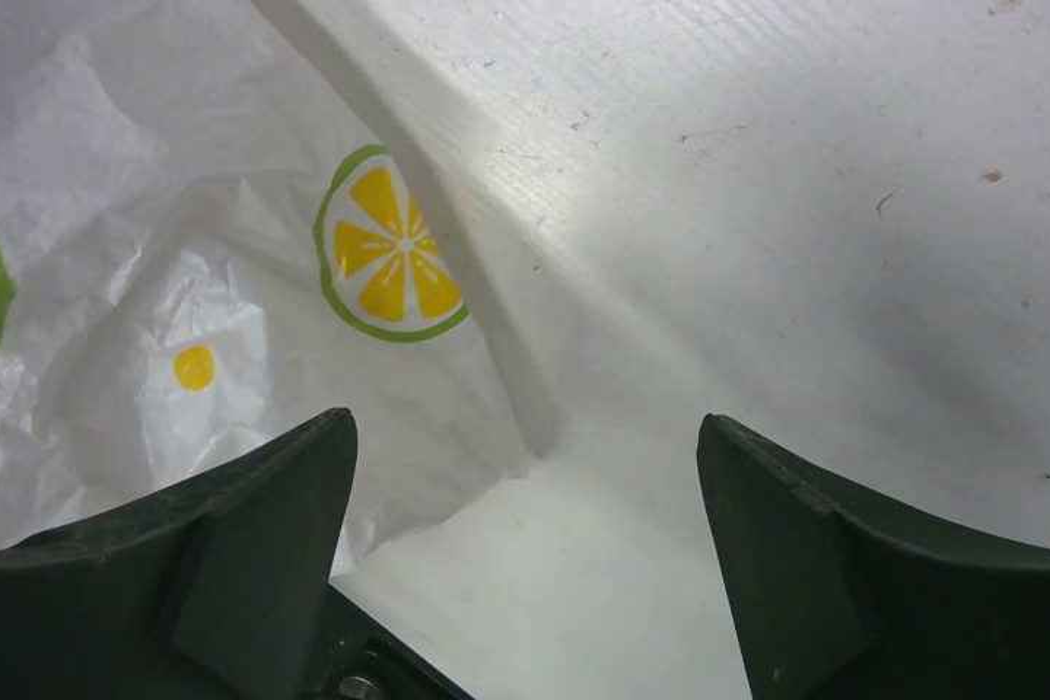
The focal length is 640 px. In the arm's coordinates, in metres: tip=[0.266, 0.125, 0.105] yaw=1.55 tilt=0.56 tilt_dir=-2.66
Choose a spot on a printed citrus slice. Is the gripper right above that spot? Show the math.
Printed citrus slice: at (384, 248)
Spot straight below the gripper: (605, 302)
Error right in the image ≈ -0.077 m
Error up in the image ≈ 0.019 m
Image right, in the arm's axes = (cos(yaw), sin(yaw)) = (cos(1.55), sin(1.55)) = (0.021, 1.000)
Image up, in the arm's axes = (-sin(yaw), cos(yaw)) = (-1.000, 0.021)
Move = error right · image right + error up · image up = -0.077 · (0.021, 1.000) + 0.019 · (-1.000, 0.021) = (-0.021, -0.077) m
New position = tip + move = (0.266, 0.125) + (-0.021, -0.077) = (0.245, 0.048) m
Distance to move = √((-0.021)² + (-0.077)²) = 0.080 m
Lined up (within 0.02 m)? 0.080 ≥ 0.02, so no
